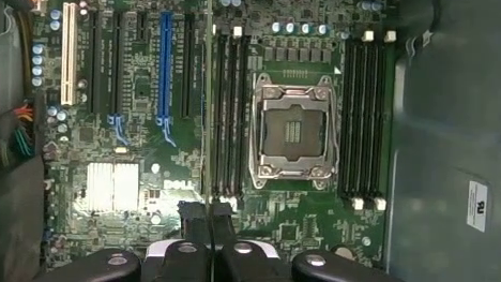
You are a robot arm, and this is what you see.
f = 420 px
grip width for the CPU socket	77 mm
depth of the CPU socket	375 mm
